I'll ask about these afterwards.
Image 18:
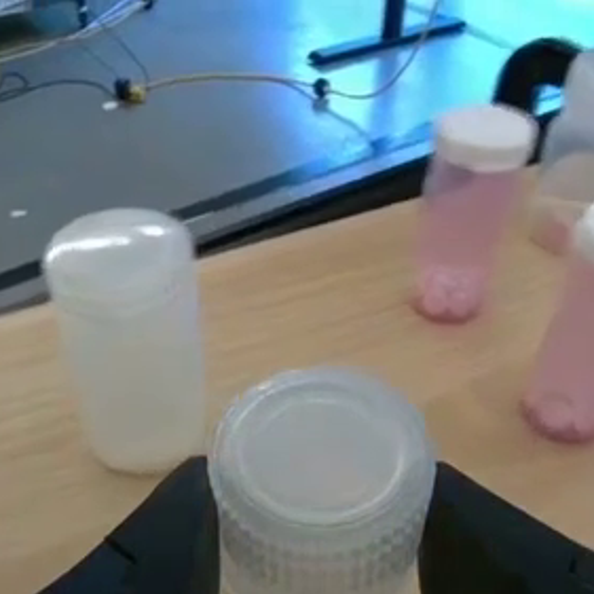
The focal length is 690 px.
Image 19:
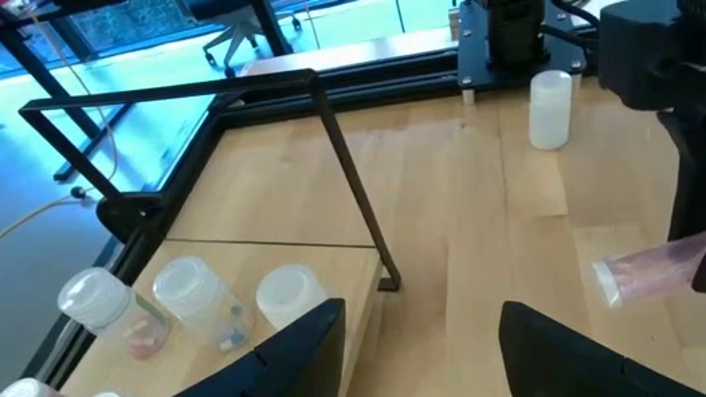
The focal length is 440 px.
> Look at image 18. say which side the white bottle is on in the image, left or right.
left
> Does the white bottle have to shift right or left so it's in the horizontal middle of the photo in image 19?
right
